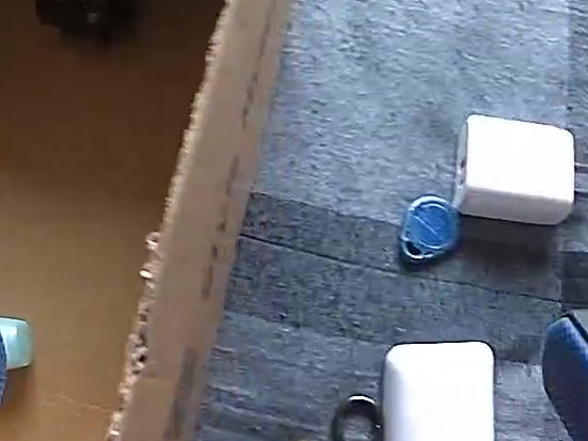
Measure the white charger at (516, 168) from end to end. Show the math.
True size ≈ 4.5 cm
Opposite edges: (510, 220), (523, 120)
Size in the image = √((523 − 510)² + (220 − 120)²) = 101 px
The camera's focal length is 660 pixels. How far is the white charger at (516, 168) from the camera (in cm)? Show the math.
Distance from the camera = focal length × true size / size in the image = 660 × 4.5 / 101 = 29.4 cm
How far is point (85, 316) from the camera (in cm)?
26.8
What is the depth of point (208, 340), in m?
0.243
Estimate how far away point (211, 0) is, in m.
0.329
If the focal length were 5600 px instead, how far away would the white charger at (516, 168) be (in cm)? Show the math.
Distance from the camera = focal length × true size / size in the image = 5600 × 4.5 / 101 = 249.5 cm
